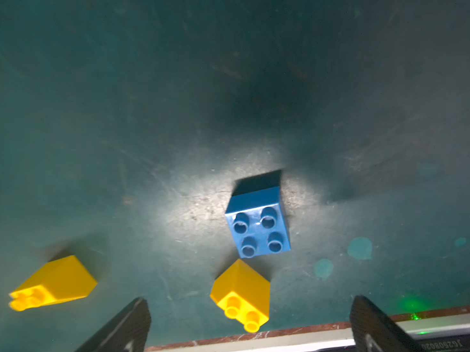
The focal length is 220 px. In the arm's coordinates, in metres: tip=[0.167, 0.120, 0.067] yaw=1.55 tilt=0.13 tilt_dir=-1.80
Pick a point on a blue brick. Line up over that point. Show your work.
Blue brick: pixel (257, 221)
Where the gripper would land: (253, 252)
Gap right in the picture ~ 0.002 m
Gap up in the picture ~ 0.019 m
Picture right, in the arm's axes = (cos(yaw), sin(yaw)) = (cos(1.55), sin(1.55)) = (0.021, 1.000)
Picture up, in the arm's axes = (-sin(yaw), cos(yaw)) = (-1.000, 0.021)
Move = gap right * picture right + gap up * picture up = 0.002 * (0.021, 1.000) + 0.019 * (-1.000, 0.021) = (-0.019, 0.002) m
Goal = tip + move = (0.167, 0.120) + (-0.019, 0.002) = (0.148, 0.122) m
Distance to move = sqrt((-0.019)**2 + 0.002**2) = 0.019 m
Lined up to begin with (within 0.02 m)? 0.019 < 0.02, so yes
